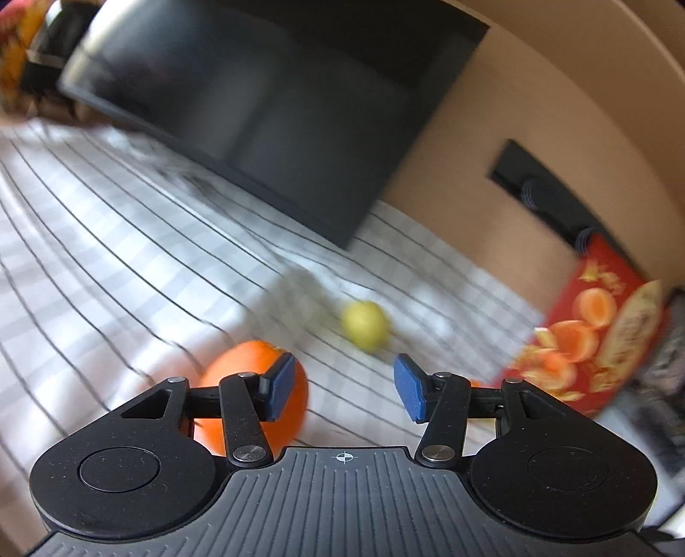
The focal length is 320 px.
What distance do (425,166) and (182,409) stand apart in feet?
1.720

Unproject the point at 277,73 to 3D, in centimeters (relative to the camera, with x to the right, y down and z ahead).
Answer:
(-9.1, -28.7, 36.8)

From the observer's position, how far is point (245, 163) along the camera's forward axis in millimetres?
404

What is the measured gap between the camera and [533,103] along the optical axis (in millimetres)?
433

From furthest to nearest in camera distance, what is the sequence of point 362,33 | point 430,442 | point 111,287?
point 362,33
point 111,287
point 430,442

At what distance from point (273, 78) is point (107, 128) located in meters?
0.328

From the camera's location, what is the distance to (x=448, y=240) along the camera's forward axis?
53.7 cm

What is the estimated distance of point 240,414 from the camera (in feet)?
0.247

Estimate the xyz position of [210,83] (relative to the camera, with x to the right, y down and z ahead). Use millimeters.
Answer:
(-194, -292, 374)

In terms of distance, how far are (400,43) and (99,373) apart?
0.492m

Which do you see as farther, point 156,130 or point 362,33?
point 156,130

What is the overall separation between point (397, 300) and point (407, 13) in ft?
1.458

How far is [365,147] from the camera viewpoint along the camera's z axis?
0.385 m

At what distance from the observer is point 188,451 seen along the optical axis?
0.056 meters

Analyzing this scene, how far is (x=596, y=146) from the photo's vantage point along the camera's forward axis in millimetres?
431

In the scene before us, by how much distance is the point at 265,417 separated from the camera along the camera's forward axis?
0.095 meters

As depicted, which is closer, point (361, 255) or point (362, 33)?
point (362, 33)
